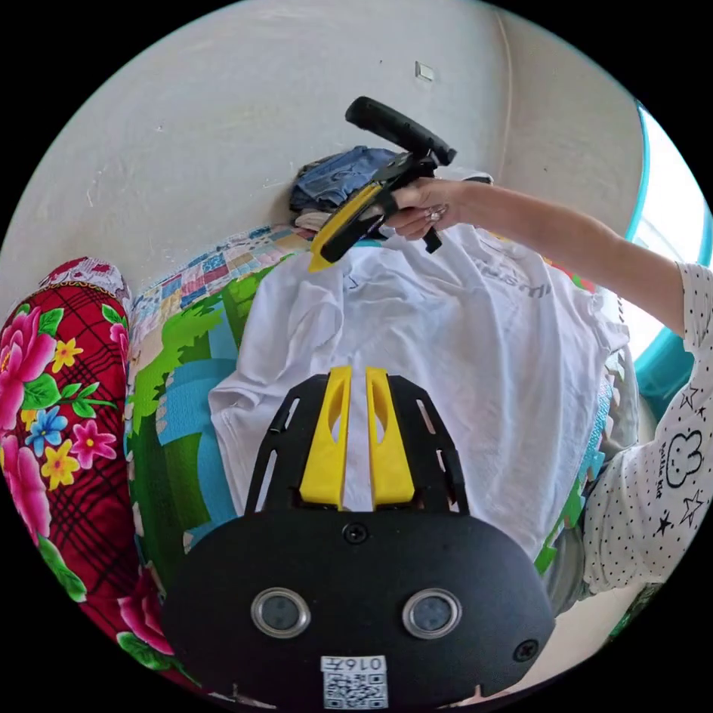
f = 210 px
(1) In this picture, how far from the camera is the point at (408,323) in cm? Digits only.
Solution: 26.9
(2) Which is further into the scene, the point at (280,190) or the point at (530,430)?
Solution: point at (280,190)
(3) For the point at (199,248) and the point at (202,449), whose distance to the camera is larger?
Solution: point at (199,248)
